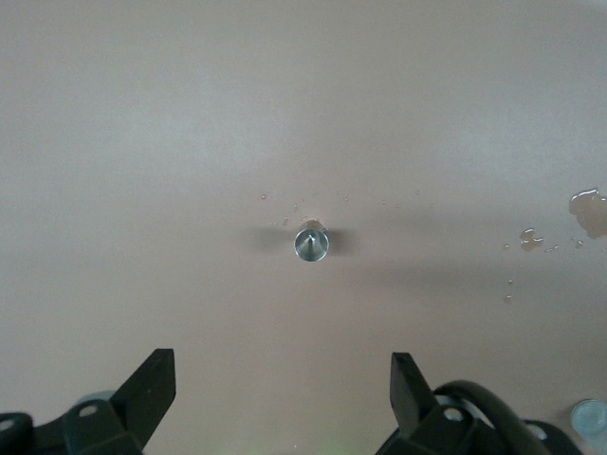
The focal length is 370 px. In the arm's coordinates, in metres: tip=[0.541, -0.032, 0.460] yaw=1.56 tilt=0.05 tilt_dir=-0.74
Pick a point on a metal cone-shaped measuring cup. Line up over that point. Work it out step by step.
Metal cone-shaped measuring cup: pixel (313, 239)
Going straight down, the gripper lands at: (309, 235)
Error right in the image ≈ 0.007 m
Error up in the image ≈ -0.006 m
Image right, in the arm's axes = (cos(yaw), sin(yaw)) = (cos(1.56), sin(1.56)) = (0.011, 1.000)
Image up, in the arm's axes = (-sin(yaw), cos(yaw)) = (-1.000, 0.011)
Move = error right · image right + error up · image up = 0.007 · (0.011, 1.000) + (-0.006) · (-1.000, 0.011) = (0.006, 0.007) m
Target = tip + move = (0.541, -0.032) + (0.006, 0.007) = (0.547, -0.025) m
Length of the move = √(0.006² + 0.007²) = 0.009 m
Lined up before moving (within 0.02 m)? 0.009 < 0.02, so yes
